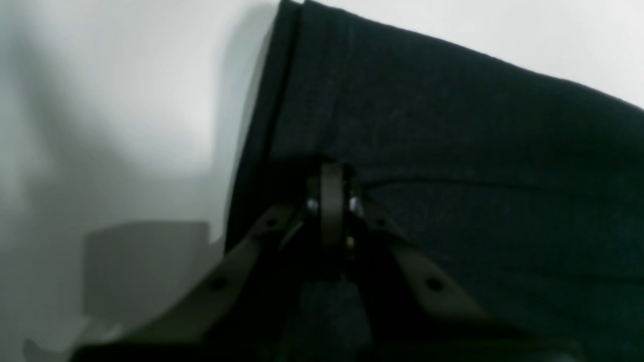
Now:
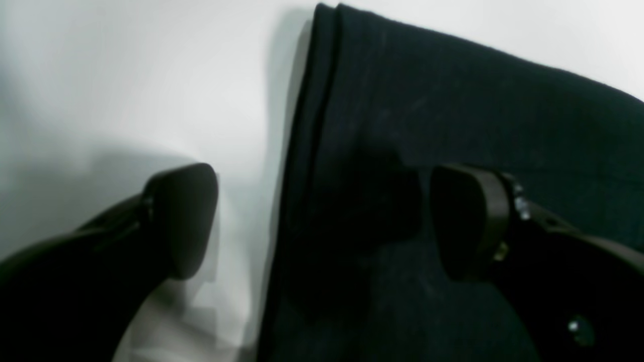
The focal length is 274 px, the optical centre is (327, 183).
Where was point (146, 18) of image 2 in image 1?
out of view
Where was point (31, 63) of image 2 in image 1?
out of view
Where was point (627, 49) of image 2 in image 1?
out of view
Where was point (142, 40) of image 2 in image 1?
out of view
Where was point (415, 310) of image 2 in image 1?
hidden
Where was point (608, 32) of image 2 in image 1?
out of view
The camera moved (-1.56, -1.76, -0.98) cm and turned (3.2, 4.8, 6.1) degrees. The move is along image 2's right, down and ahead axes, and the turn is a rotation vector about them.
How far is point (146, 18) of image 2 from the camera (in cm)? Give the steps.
In image 1: out of view, so can't triangulate
Estimated depth ≈ 12.0 cm
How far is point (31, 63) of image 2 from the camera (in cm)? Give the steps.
In image 1: out of view, so can't triangulate
Estimated depth ≈ 11.4 cm
